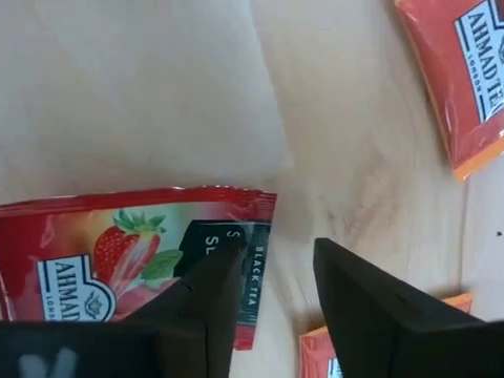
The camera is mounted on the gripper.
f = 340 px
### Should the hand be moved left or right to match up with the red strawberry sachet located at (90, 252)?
left

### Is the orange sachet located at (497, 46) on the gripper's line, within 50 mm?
no

